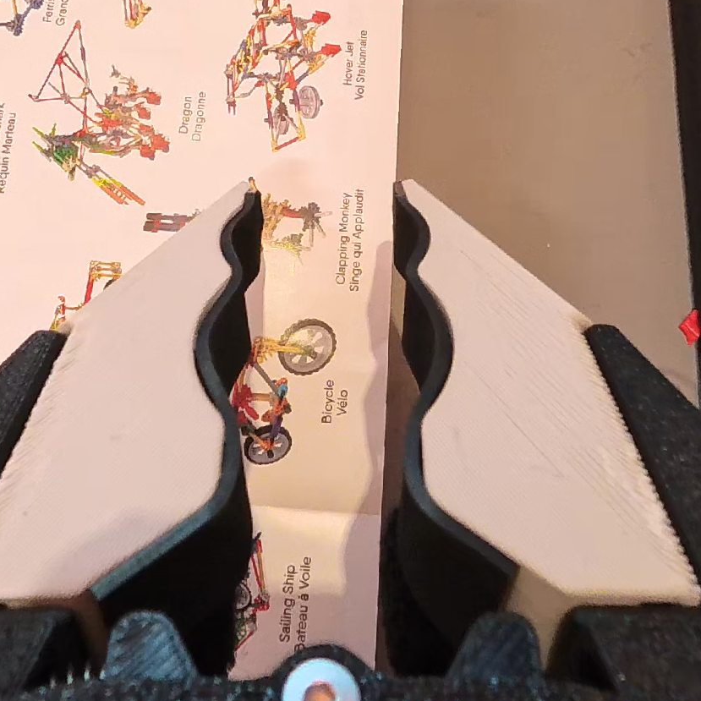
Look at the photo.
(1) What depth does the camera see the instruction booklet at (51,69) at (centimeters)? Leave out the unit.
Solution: 17.1
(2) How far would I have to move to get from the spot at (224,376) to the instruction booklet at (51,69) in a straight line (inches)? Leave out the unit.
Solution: 4.7
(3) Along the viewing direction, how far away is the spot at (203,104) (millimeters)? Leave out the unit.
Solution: 174
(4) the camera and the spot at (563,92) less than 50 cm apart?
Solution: yes
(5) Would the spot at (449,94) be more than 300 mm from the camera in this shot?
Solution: no
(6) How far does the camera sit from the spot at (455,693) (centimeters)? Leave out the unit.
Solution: 5.6
